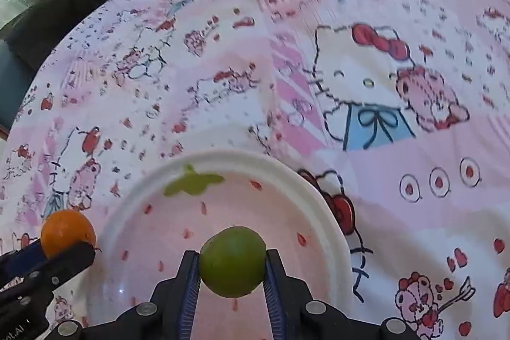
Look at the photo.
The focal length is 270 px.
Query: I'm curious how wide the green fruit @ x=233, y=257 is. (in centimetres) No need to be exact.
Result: 3 cm.
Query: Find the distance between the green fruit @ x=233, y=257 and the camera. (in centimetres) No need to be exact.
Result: 11 cm.
